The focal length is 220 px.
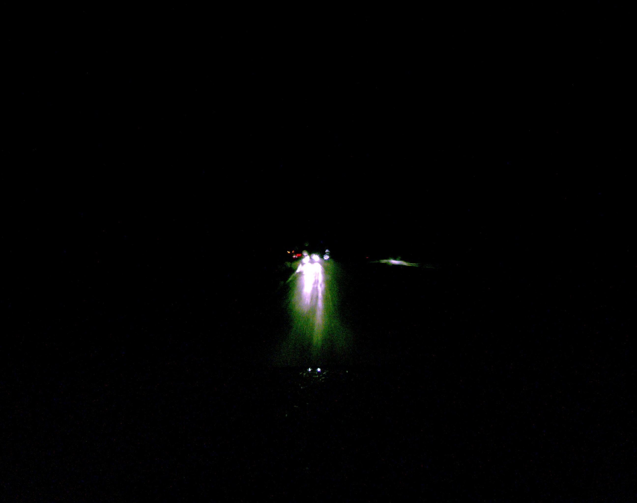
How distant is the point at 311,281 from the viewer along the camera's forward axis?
12883 millimetres

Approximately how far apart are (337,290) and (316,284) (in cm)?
211

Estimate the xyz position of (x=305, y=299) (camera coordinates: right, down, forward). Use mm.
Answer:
(-522, 1628, 7983)

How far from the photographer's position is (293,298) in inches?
324

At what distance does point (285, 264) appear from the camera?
74.8ft

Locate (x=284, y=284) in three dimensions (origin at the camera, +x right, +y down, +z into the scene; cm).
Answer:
(-176, 151, 1114)

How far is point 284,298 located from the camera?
8273 millimetres

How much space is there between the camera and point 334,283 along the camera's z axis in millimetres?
11645

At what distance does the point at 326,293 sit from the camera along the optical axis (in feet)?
29.8

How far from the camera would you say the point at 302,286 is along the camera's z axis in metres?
11.0

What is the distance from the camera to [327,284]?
11.4 meters

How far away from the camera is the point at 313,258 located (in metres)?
36.8

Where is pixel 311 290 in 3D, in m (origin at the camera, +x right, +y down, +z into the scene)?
(-0.35, 1.61, 9.88)

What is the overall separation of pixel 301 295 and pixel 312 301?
46.1 inches

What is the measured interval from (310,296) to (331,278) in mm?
5411
